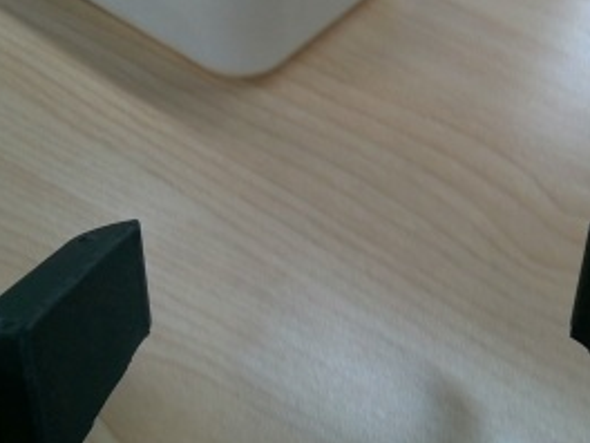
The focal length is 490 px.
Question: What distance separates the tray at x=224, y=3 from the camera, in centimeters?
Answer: 14.6 centimeters

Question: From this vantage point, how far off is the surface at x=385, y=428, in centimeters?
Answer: 12.0 centimeters

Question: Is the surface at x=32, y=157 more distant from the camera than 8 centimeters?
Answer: yes

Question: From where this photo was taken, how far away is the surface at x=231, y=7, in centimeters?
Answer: 14.8 centimeters

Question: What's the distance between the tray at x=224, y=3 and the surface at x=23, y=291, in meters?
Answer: 0.109 meters

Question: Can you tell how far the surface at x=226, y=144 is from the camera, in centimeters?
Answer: 16.9 centimeters

